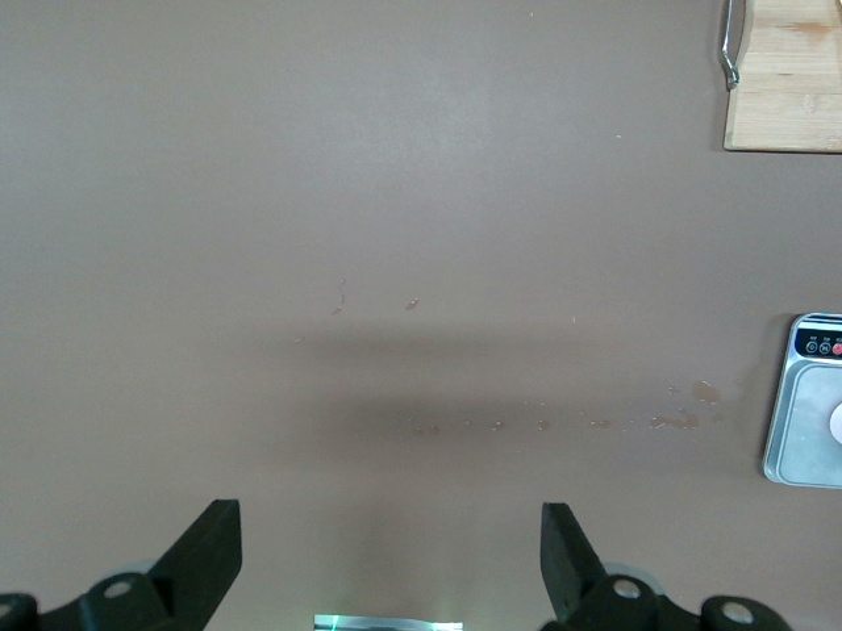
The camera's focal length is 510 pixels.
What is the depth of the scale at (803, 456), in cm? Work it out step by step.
Physical size: about 19.7 cm
Edges: (802, 316), (802, 485)
Apparent size = 485 - 316 = 169 px
Depth = focal length * physical size / apparent size = 510 * 19.7 / 169 = 59.4 cm
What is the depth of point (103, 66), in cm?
53.7
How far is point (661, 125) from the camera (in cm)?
53.7
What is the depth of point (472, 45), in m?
0.525
